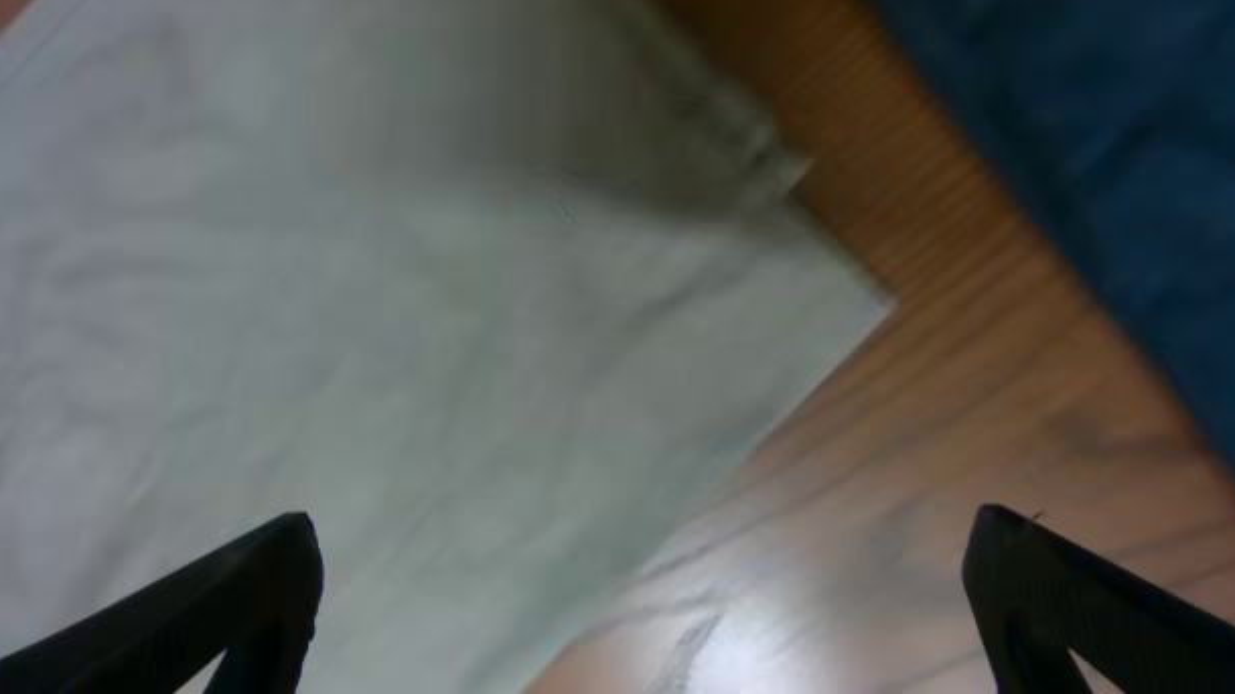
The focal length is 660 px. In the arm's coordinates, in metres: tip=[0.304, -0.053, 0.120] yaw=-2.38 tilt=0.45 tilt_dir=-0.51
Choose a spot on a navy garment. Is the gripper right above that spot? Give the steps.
Navy garment: at (1104, 65)
Where the gripper would land: (694, 430)
Offset right in the picture ~ 0.126 m
Offset up in the picture ~ 0.116 m
Picture right, in the arm's axes = (cos(yaw), sin(yaw)) = (cos(-2.38), sin(-2.38)) = (-0.724, -0.690)
Picture up, in the arm's axes = (-sin(yaw), cos(yaw)) = (0.690, -0.724)
Move = offset right * picture right + offset up * picture up = 0.126 * (-0.724, -0.690) + 0.116 * (0.690, -0.724) = (-0.011, -0.171) m
New position = tip + move = (0.304, -0.053) + (-0.011, -0.171) = (0.293, -0.224) m
Distance to move = sqrt((-0.011)**2 + (-0.171)**2) = 0.171 m
Lined up (within 0.02 m)? 0.171 >= 0.02, so no
